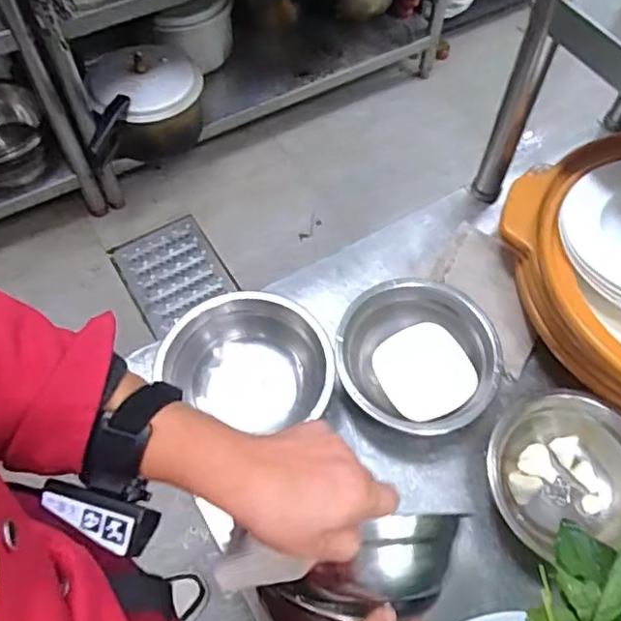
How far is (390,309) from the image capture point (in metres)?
0.69

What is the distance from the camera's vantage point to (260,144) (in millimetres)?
1965

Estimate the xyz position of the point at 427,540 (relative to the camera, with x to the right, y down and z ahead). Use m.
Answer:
(0.086, 0.165, 0.457)

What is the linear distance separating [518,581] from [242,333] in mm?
369

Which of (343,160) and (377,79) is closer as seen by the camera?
(343,160)

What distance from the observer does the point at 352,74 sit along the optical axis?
1906mm

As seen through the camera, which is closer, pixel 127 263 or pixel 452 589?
pixel 452 589

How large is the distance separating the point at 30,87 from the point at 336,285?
121.7 cm

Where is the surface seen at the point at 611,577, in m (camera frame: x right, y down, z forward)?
(0.216, 0.189, 0.440)

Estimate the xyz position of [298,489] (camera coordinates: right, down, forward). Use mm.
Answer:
(-6, 108, 387)

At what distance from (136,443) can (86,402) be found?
0.04m

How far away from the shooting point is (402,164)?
2071mm

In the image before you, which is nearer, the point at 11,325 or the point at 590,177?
the point at 11,325

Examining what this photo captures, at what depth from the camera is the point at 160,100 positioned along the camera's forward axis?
59.90 inches

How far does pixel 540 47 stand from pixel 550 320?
0.29 m

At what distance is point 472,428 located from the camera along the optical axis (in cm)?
67.2

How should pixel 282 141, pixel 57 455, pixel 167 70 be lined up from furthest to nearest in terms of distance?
pixel 282 141 → pixel 167 70 → pixel 57 455

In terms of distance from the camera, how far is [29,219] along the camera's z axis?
174.6cm

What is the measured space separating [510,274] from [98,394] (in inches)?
20.50

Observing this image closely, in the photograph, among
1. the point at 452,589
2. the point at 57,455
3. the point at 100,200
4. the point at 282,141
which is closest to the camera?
the point at 57,455

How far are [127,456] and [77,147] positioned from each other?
134.2 centimetres

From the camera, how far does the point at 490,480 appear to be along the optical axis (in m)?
0.63

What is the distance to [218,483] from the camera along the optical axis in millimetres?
385
